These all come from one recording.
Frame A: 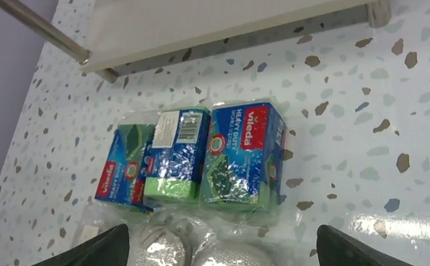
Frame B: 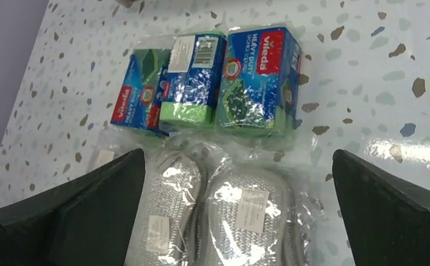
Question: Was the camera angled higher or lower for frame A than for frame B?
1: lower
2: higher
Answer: 2

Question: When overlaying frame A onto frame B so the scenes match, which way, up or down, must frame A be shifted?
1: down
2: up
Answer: 2

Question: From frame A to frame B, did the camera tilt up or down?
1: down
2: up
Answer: 1

